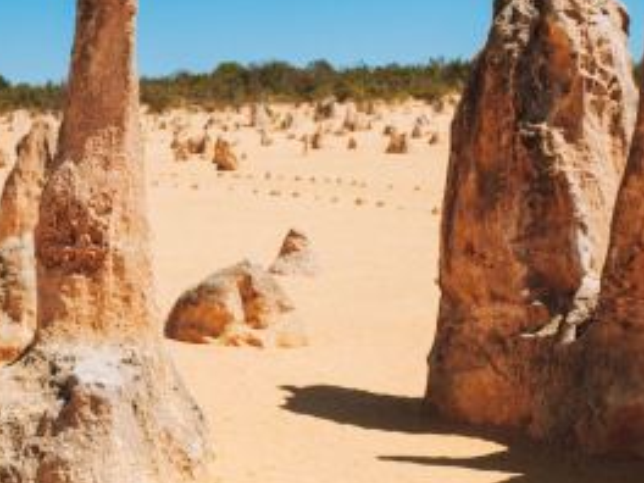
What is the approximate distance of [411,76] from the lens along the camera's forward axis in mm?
52201

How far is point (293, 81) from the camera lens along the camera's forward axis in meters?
51.7

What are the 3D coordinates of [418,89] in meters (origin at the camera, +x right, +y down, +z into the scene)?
(3.48, -5.52, 46.20)

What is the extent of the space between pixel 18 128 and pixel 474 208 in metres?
34.0

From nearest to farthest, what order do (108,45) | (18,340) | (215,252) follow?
(108,45)
(18,340)
(215,252)

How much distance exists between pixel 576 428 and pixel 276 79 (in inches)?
1772

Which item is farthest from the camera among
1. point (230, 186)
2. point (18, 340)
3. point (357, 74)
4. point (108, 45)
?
point (357, 74)

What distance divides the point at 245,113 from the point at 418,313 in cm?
2935

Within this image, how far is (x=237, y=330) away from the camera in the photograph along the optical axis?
12.9 meters

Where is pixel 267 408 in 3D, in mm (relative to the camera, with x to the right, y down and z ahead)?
(-438, 1324, 10177)

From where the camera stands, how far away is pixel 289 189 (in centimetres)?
2650

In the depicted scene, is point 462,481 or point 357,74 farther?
point 357,74

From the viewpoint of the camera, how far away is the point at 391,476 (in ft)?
27.4

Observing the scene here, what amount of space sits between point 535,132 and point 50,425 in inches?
170

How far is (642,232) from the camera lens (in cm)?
859

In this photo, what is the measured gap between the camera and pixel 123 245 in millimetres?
8038

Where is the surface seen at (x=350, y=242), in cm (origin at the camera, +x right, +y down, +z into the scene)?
(44, 2, 2043)

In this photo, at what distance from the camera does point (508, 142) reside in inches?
380

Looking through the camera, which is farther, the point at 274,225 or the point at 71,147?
the point at 274,225

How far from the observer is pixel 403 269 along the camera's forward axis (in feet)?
59.6

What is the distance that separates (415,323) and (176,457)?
7040mm

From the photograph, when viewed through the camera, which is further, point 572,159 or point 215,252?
point 215,252

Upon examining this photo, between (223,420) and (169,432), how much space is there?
187cm
